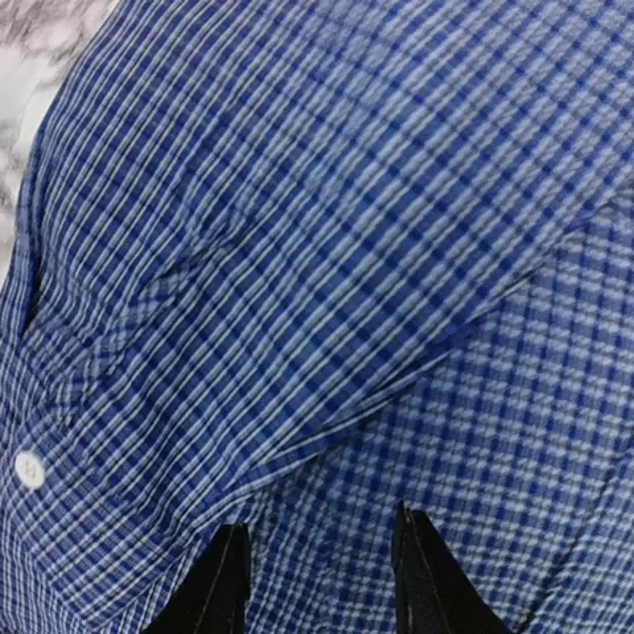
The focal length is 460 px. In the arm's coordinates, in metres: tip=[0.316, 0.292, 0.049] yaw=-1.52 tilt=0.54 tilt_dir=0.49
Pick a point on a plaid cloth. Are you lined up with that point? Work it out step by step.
Plaid cloth: pixel (358, 256)
Spot straight below the gripper: (331, 503)
Gap right in the picture ≈ 0.008 m
Gap up in the picture ≈ 0.067 m
Picture right, in the arm's axes = (cos(yaw), sin(yaw)) = (cos(-1.52), sin(-1.52)) = (0.051, -0.999)
Picture up, in the arm's axes = (-sin(yaw), cos(yaw)) = (0.999, 0.051)
Move = gap right × picture right + gap up × picture up = 0.008 × (0.051, -0.999) + 0.067 × (0.999, 0.051) = (0.067, -0.005) m
Goal = tip + move = (0.316, 0.292) + (0.067, -0.005) = (0.383, 0.287) m
Length of the move = √(0.067² + (-0.005)²) = 0.067 m
Lined up (within 0.02 m)? 0.067 ≥ 0.02, so no
